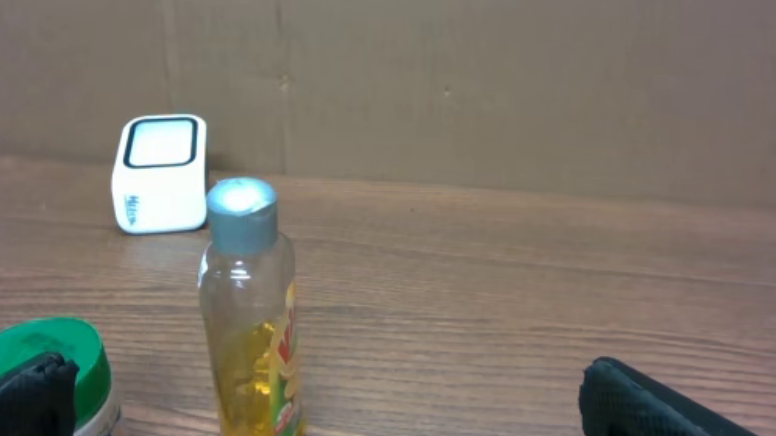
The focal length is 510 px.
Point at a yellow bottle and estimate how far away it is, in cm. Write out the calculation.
Position in the image: (245, 268)
Endpoints: (206, 331), (294, 326)
Apparent size = √((294 - 206)² + (331 - 326)²) = 88 px
True size ≈ 4.1 cm
Distance from the camera = focal length · true size / apparent size = 510 · 4.1 / 88 = 23.8 cm
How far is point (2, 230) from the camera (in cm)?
51.7
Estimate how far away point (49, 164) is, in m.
0.685
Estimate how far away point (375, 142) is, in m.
0.621
